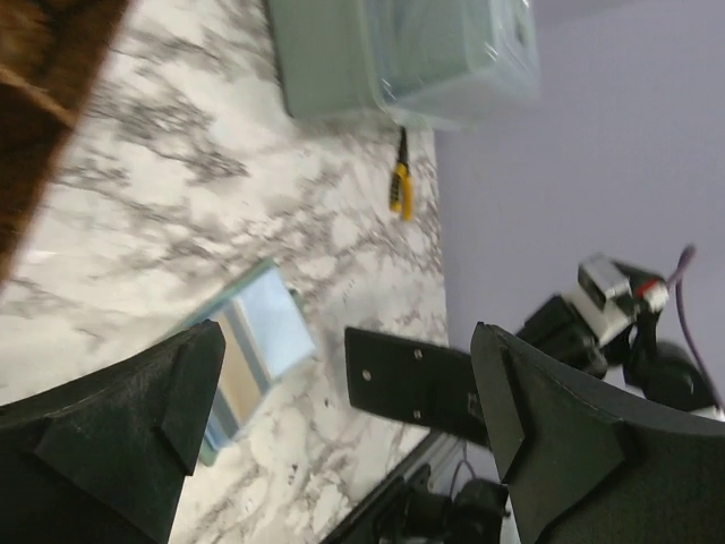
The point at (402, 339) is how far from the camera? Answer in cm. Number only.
44.8
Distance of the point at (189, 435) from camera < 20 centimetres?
yes
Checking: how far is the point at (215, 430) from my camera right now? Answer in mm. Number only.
331
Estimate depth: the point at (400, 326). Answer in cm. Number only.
68.4
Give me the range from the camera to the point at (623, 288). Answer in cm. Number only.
39.1
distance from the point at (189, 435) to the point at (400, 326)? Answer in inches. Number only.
22.4
